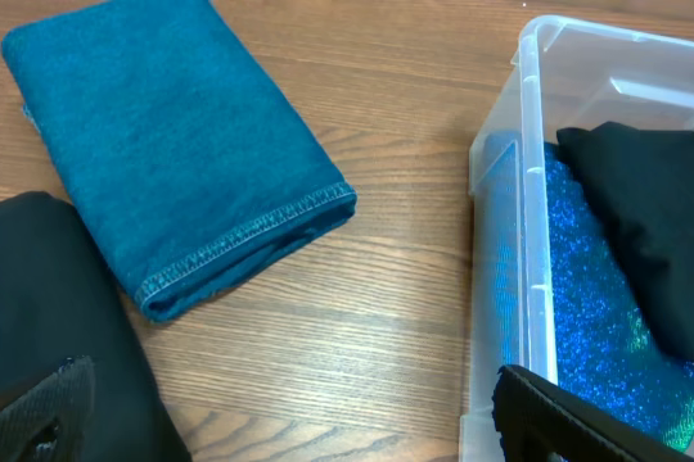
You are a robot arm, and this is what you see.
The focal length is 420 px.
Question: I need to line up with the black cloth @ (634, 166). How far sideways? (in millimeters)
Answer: 282 mm right

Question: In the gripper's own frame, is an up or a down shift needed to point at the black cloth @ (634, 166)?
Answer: down

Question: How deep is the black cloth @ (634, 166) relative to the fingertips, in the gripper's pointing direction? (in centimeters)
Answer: approx. 26.0 cm

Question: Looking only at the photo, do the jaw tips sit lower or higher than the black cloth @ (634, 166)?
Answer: lower

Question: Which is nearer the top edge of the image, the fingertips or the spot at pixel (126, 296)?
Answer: the spot at pixel (126, 296)

